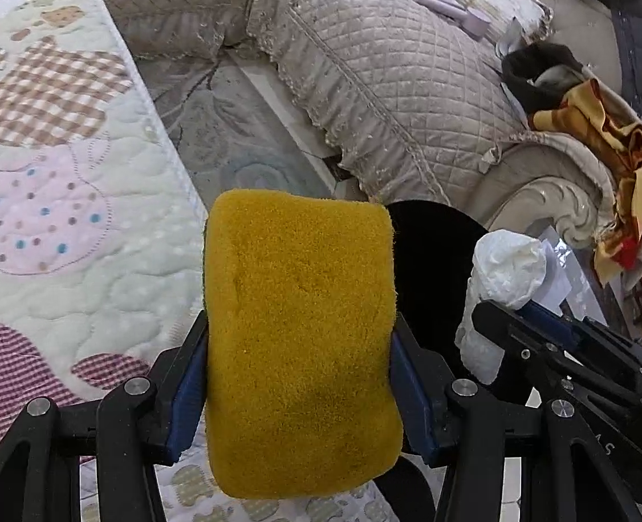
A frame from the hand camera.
The camera's distance to point column 362, row 54 comes out to 668 mm.
The camera's distance to point column 581, row 268 comes out to 1176 mm.
The camera's distance to point column 447, row 98 comes out to 586 mm.
